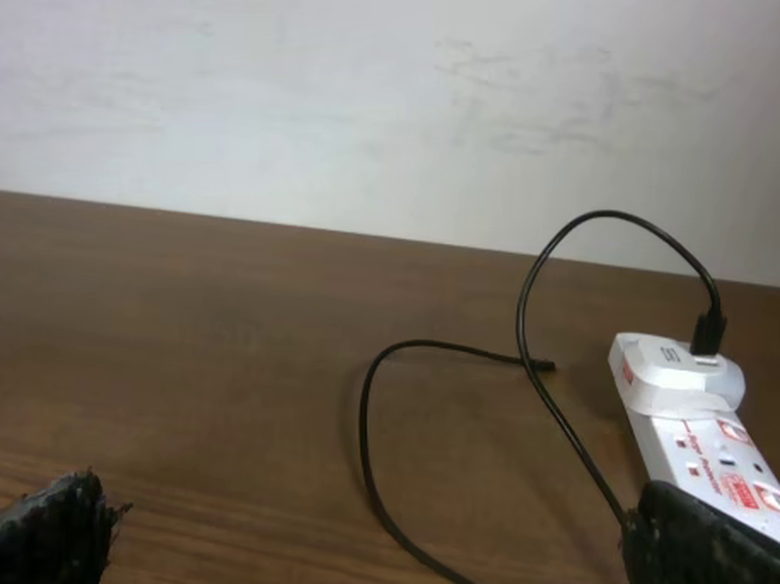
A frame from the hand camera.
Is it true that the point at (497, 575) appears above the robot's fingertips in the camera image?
no
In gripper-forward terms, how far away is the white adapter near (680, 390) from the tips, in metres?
0.214
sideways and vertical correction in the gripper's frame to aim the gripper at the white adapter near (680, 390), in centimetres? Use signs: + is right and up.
[18.6, -11.8]
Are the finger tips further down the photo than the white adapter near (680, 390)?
yes
